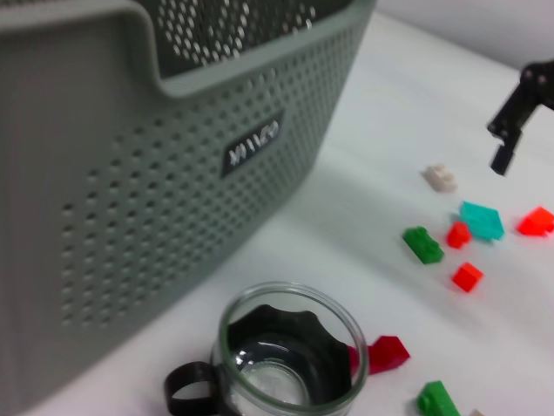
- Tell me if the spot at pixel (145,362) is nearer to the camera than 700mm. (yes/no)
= Yes.
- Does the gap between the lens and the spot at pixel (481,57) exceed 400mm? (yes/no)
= Yes.
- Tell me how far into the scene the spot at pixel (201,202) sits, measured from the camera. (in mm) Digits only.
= 265
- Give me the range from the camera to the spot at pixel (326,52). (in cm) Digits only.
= 30.9
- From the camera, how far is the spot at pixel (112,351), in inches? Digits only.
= 10.9
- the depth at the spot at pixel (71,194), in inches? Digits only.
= 7.2
